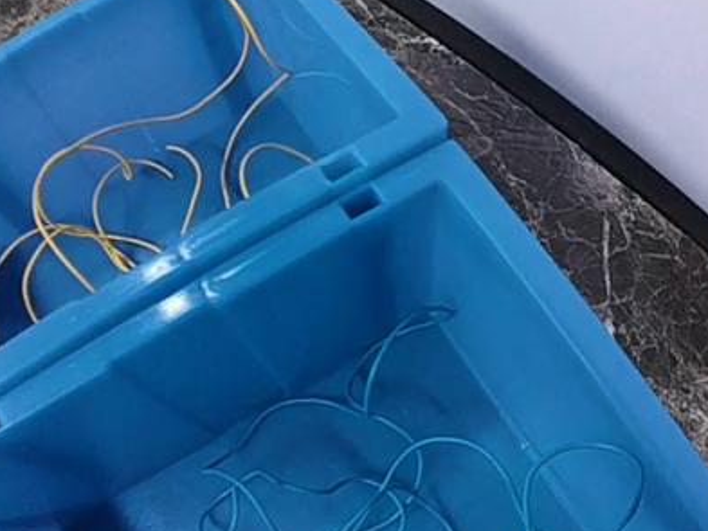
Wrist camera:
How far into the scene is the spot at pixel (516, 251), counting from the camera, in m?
0.172 meters
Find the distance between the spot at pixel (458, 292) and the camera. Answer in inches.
9.0 inches
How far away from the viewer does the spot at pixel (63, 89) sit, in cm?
25.6 centimeters
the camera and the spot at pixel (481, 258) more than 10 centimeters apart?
yes
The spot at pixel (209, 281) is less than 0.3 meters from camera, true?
yes
